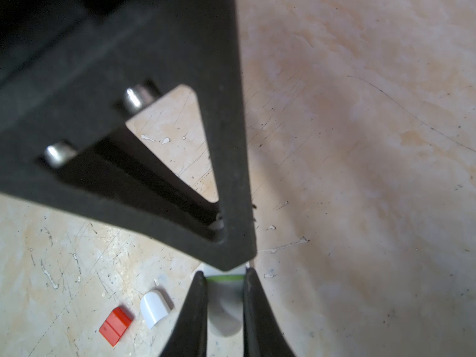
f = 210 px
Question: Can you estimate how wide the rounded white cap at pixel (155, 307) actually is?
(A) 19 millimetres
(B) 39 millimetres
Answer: A

